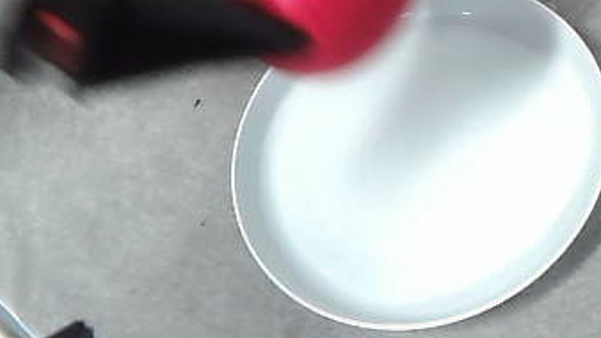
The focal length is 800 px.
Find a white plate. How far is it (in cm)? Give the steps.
Location: (415, 182)
Opposite edges: (258, 261), (594, 64)
Span in the image = sqrt((594 - 258)^2 + (261 - 64)^2) = 389 px
Physical span: about 18.2 cm
Distance = focal length * physical span / span in the image = 800 * 18.2 / 389 = 37.4 cm
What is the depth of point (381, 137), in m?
0.40
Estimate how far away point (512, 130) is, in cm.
38.0
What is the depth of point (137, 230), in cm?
43.4
